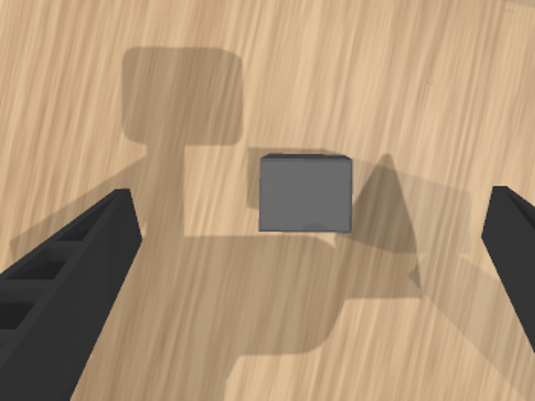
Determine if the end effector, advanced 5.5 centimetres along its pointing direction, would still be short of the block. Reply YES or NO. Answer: NO
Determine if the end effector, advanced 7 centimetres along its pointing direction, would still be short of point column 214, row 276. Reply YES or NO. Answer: NO
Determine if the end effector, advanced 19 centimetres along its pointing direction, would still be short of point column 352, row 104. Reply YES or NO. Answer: NO
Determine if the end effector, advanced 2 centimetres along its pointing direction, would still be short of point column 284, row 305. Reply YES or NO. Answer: YES
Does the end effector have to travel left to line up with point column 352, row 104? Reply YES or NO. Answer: NO
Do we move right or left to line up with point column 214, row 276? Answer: left
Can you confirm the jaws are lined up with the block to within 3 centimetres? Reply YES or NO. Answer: YES
